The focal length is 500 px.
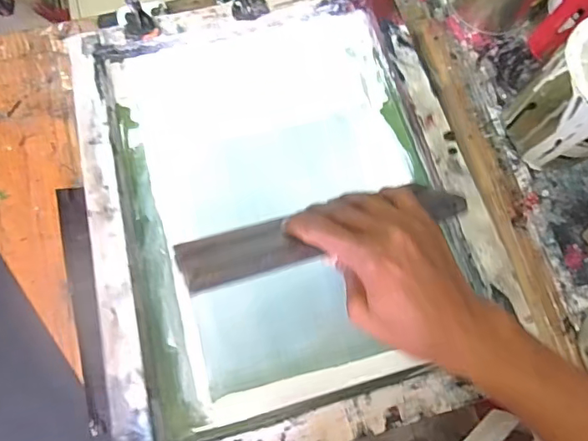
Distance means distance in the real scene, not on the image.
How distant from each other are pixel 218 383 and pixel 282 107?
299 millimetres

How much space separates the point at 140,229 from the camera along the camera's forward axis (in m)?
0.507

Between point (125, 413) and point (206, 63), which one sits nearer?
point (125, 413)

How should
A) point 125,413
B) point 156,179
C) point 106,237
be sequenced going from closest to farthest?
point 125,413, point 106,237, point 156,179

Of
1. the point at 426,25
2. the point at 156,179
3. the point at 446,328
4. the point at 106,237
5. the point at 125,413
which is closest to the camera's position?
the point at 446,328

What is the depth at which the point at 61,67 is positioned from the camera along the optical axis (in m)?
0.579

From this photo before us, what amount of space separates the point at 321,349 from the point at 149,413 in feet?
0.506

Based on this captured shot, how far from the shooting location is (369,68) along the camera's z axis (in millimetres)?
563

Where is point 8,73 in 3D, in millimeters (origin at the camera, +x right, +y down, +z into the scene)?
(-325, -168, 577)

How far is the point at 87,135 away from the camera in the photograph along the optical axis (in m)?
0.501

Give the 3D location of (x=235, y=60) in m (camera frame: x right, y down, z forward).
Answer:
(-0.069, -0.189, 0.580)

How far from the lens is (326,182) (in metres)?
0.533

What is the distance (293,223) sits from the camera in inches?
14.45

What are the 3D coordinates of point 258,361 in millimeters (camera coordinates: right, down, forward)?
(-32, 128, 470)

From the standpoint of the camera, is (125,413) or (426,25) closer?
(125,413)

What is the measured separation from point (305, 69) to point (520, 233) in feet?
1.004

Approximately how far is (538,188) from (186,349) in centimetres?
41.2

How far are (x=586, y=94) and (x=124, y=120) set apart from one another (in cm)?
46.1

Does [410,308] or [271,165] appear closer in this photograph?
[410,308]

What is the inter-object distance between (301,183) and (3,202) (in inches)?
12.48

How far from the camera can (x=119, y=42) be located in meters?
0.538

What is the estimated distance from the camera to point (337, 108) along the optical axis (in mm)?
555

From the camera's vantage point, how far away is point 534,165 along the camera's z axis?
549mm
